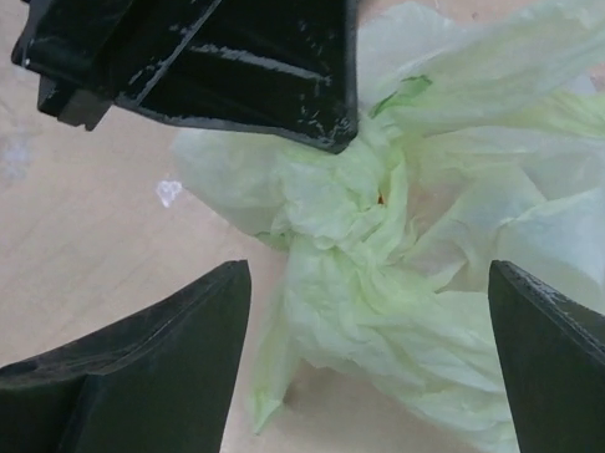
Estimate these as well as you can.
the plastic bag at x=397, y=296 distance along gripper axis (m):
0.019
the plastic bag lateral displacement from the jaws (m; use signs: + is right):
+0.010
